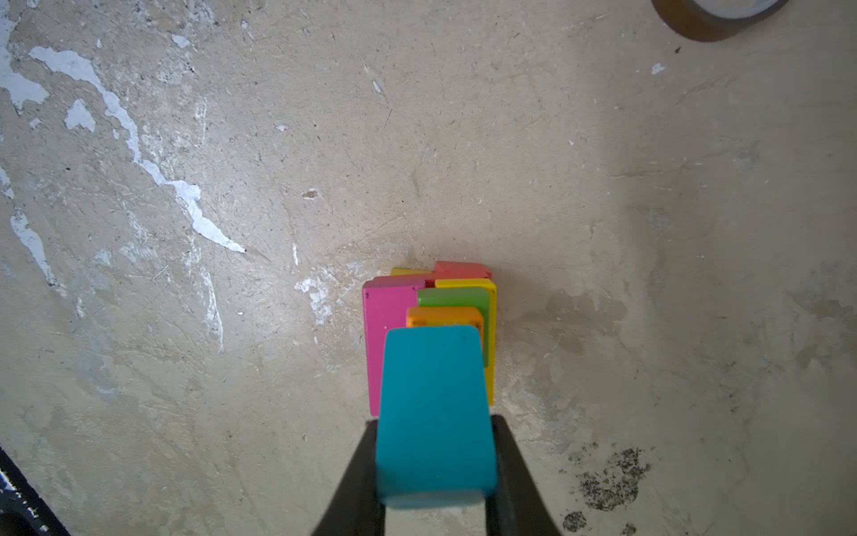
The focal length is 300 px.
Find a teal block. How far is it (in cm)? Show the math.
Pixel: (435, 458)
Edge pixels: (379, 418), (489, 414)
Span in pixels = √((489 - 379)² + (418 - 414)²) = 110 px
True span ≈ 2.9 cm
Distance from the camera = focal length × true span / span in pixels = 300 × 2.9 / 110 = 7.9 cm
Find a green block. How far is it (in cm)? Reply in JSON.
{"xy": [471, 296], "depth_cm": 13.3}
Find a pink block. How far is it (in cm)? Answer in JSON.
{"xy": [388, 302], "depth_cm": 13.7}
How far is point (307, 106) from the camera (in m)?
0.17
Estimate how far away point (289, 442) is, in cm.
20.9
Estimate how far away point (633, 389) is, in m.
0.22
